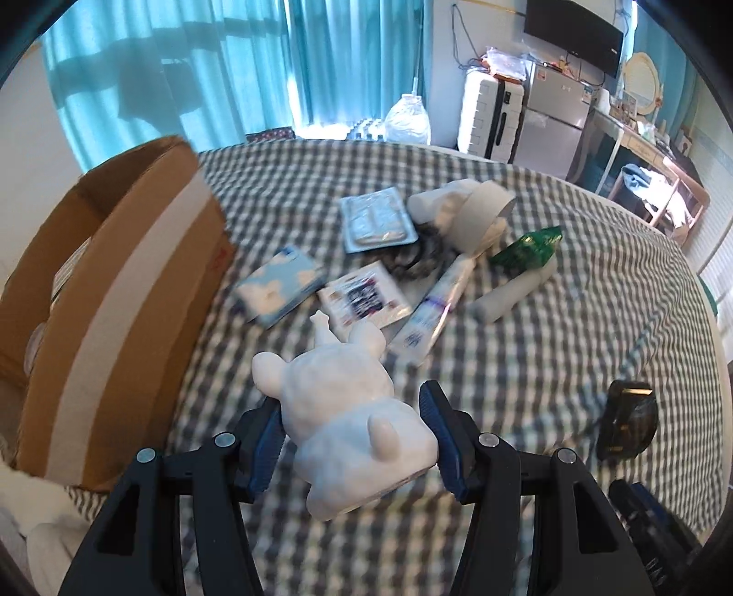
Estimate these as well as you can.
Report the depth value at point (430,463). Round it.
7cm
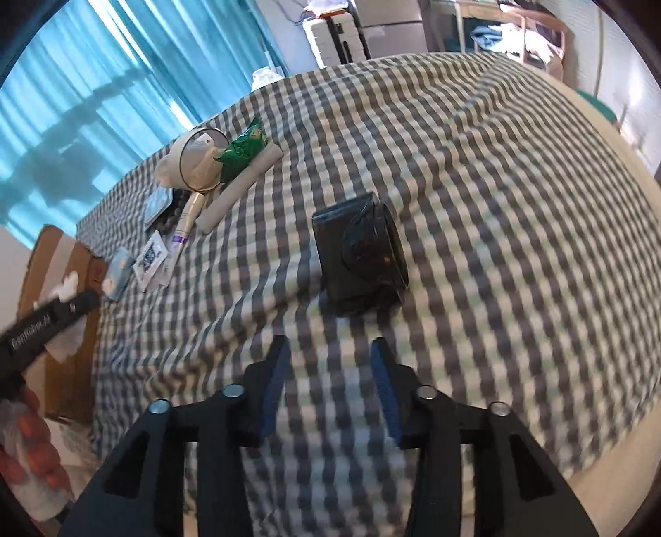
Report the depth value at point (435,280). Round it.
16cm
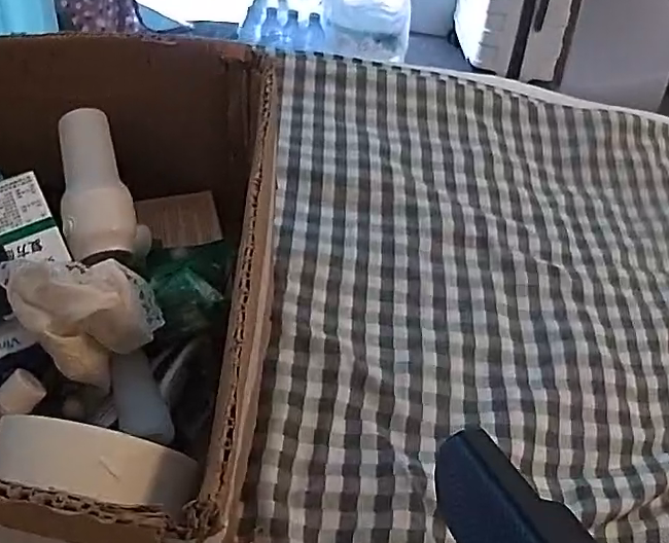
Report the depth value at point (519,432). Round it.
37cm
